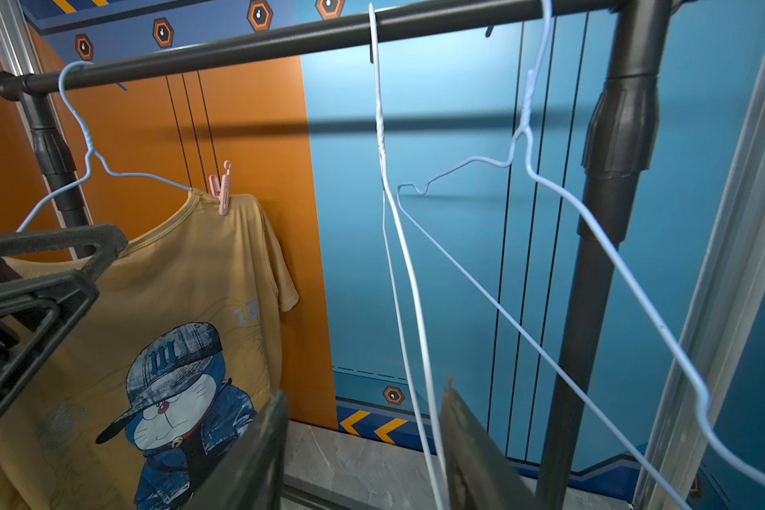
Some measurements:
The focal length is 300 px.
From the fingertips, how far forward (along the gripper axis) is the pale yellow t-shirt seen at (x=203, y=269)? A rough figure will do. 31 cm
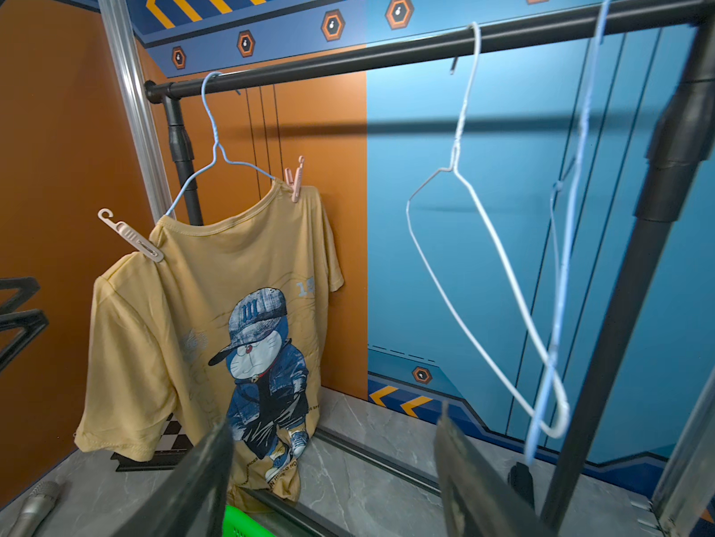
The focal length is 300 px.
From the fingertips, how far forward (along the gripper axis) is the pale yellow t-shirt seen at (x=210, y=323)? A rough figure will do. 30 cm
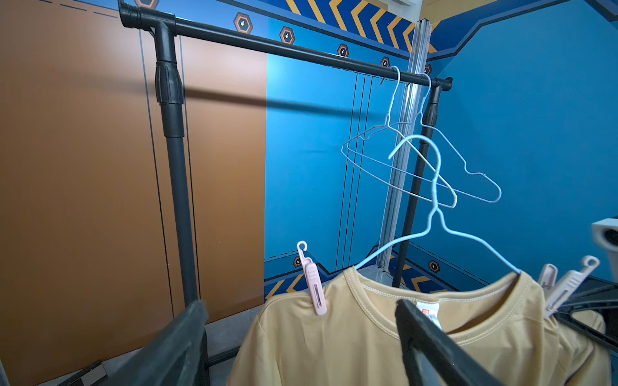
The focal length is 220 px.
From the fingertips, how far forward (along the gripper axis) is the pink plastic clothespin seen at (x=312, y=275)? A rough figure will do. 11 cm
